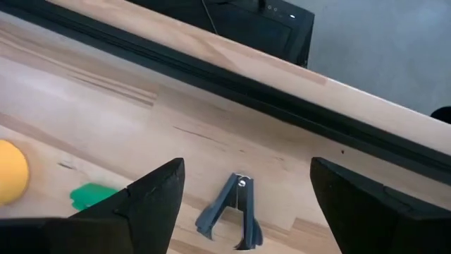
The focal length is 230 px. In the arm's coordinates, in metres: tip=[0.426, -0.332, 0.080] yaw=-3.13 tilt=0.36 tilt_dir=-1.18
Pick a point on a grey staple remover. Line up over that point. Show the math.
Grey staple remover: at (249, 212)
Where the gripper would land: (254, 148)
Gap right in the image ≈ -0.004 m
Gap up in the image ≈ -0.050 m
Image right, in the arm's axes = (cos(yaw), sin(yaw)) = (cos(-3.13), sin(-3.13)) = (-1.000, -0.012)
Image up, in the arm's axes = (-sin(yaw), cos(yaw)) = (0.012, -1.000)
Move = gap right × image right + gap up × image up = -0.004 × (-1.000, -0.012) + (-0.050) × (0.012, -1.000) = (0.003, 0.050) m
New position = tip + move = (0.426, -0.332) + (0.003, 0.050) = (0.429, -0.282) m
Length of the move = √(0.003² + 0.050²) = 0.050 m
Lined up to begin with (within 0.02 m)? 0.050 ≥ 0.02, so no
